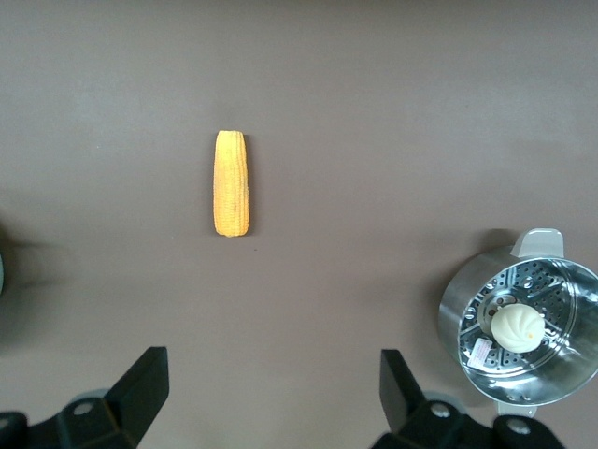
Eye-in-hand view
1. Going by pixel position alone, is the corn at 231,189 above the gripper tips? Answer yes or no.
yes
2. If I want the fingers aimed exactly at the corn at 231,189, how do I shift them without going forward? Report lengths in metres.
left 0.085 metres and up 0.070 metres
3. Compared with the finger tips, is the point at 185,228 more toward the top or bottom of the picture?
top
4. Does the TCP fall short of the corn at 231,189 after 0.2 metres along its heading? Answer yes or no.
yes
